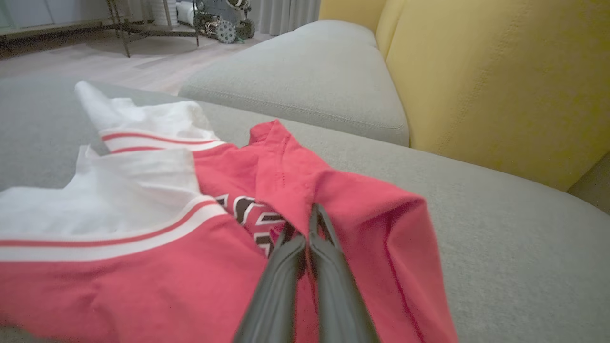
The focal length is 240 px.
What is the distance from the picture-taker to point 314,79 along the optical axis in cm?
58.7

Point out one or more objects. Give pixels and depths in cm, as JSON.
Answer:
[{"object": "garment", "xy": [143, 267], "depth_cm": 12.8}]

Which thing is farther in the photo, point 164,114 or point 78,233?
point 164,114

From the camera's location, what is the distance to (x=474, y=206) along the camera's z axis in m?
0.252

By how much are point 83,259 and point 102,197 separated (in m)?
0.045

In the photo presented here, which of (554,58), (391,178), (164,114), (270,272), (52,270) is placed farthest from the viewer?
(554,58)

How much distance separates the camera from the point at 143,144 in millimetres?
178

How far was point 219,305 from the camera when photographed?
0.109m

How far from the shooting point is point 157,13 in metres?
2.610

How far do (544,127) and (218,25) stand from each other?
2874 millimetres

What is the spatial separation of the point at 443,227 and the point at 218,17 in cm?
315.3

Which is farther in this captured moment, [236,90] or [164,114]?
[236,90]

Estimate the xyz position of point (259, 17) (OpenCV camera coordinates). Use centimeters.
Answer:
(-62.7, -236.7, 314.5)

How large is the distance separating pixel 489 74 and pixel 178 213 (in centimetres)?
49.2

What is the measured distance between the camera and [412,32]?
848 mm

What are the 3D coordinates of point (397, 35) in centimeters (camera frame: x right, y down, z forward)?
(45.0, -76.6, 113.7)

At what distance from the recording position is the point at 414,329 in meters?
0.124

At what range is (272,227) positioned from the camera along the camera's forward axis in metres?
0.135
